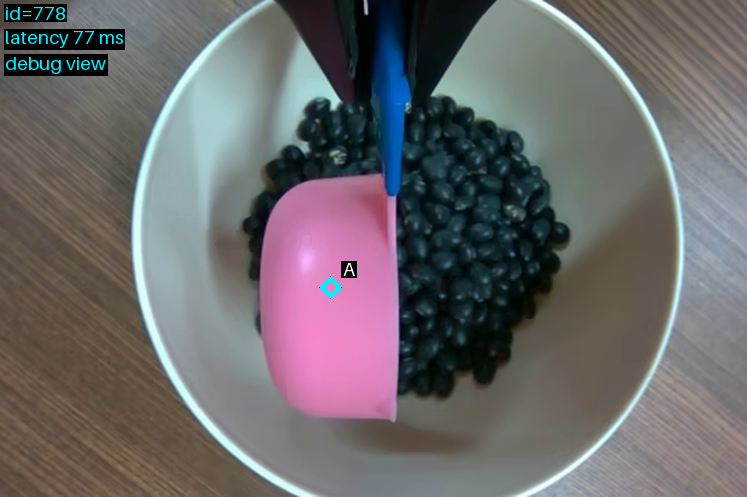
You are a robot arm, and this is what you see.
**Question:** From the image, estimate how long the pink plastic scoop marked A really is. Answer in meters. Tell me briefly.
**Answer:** A ruler laid along the pink plastic scoop marked A would read about 0.06 m.

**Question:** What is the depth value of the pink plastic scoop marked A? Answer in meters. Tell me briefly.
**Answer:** The pink plastic scoop marked A sits 0.10 m from the camera.

